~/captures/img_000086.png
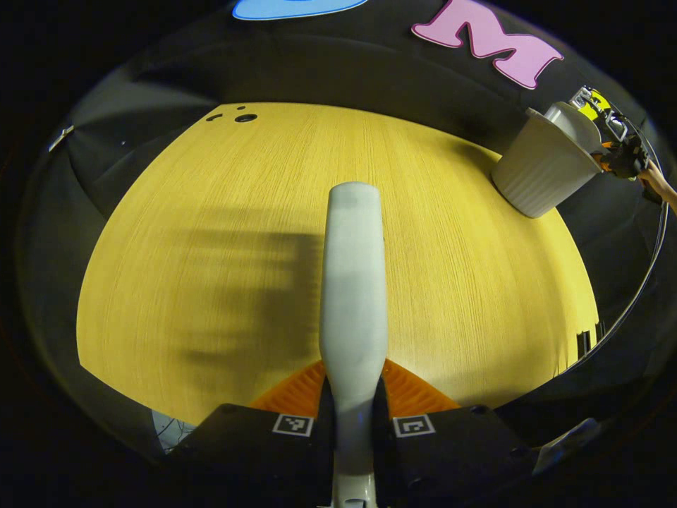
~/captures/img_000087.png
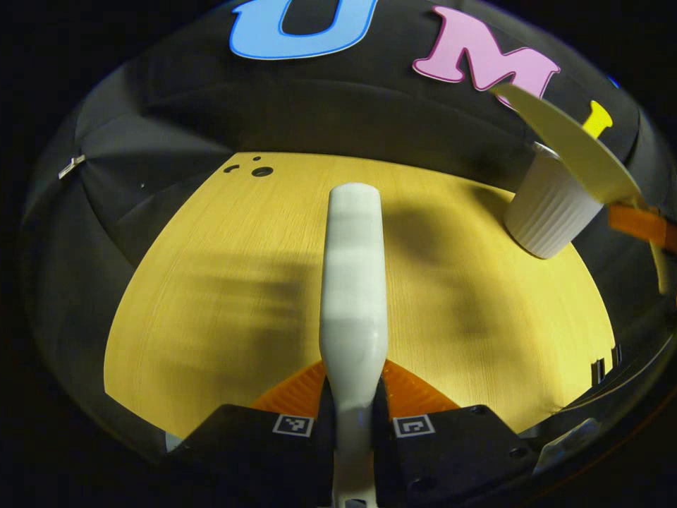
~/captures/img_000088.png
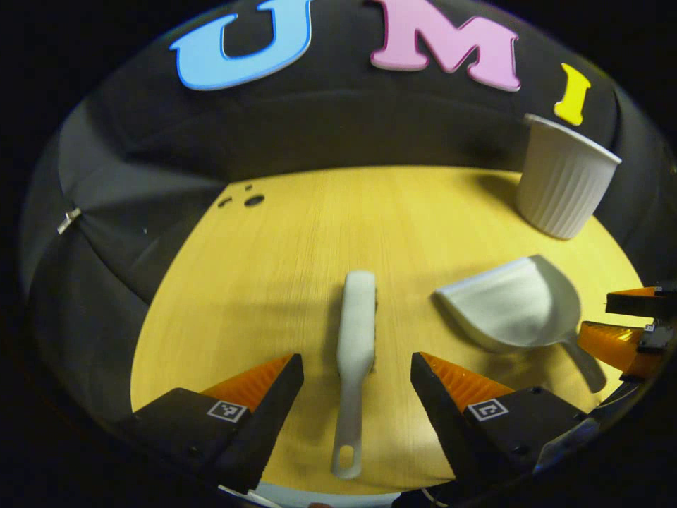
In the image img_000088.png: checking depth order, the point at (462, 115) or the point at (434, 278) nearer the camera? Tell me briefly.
It looks like the point at (434, 278) is nearer.
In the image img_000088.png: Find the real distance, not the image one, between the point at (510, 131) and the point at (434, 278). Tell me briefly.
About 19.9 inches apart.
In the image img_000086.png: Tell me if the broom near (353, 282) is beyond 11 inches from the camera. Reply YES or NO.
NO
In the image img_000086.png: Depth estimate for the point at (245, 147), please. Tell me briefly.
I'd estimate 13.2 inches.
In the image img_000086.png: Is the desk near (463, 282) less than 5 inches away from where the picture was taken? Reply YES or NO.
NO
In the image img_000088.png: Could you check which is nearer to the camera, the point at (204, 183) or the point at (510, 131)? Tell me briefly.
The point at (510, 131) is closer to the camera.
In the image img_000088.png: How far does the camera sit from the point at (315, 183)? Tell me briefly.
Depth: 20.4 inches.
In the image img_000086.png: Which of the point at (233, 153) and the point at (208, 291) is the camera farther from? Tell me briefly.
The point at (233, 153) is more distant.
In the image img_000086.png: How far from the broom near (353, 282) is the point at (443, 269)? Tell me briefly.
It's about 7.9 inches.
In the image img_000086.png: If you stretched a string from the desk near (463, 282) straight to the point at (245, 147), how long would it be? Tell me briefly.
That's roughly 16.9 inches.
